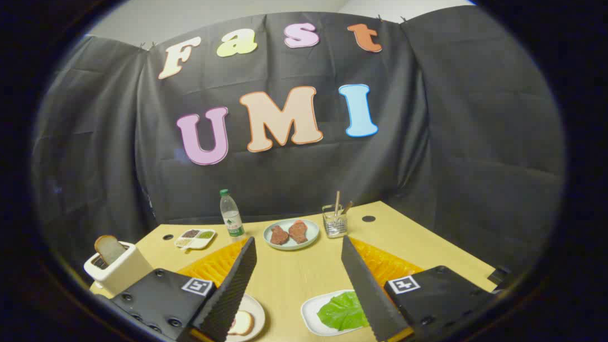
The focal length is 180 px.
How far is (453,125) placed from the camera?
2.240ft

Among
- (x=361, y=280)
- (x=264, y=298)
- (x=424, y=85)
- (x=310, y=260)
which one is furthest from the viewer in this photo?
(x=424, y=85)

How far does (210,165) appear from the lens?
858mm

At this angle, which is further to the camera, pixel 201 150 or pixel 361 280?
pixel 201 150

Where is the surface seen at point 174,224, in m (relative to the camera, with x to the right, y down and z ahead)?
(-0.758, 0.360, 0.831)

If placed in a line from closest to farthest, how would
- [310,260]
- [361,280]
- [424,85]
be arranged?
1. [361,280]
2. [310,260]
3. [424,85]

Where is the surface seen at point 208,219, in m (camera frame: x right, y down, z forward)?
(-0.526, 0.306, 0.878)

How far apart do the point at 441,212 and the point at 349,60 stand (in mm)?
1134

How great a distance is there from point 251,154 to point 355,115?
566 millimetres

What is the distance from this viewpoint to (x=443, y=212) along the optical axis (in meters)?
0.817

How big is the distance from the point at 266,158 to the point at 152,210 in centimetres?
79.2

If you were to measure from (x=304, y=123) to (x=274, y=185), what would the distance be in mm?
380

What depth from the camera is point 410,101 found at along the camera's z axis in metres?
0.814

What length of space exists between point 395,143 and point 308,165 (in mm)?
476

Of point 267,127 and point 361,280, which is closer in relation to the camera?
point 361,280

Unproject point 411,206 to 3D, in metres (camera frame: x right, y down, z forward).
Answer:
(0.632, 0.242, 0.935)

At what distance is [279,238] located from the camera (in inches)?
23.93

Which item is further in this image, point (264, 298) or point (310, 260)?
point (310, 260)

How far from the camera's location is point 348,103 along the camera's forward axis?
33.61 inches

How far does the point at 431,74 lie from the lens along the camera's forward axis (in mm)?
697

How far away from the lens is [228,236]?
2.197 feet

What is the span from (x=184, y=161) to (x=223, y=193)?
17.95 inches

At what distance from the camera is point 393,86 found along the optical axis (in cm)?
82.1
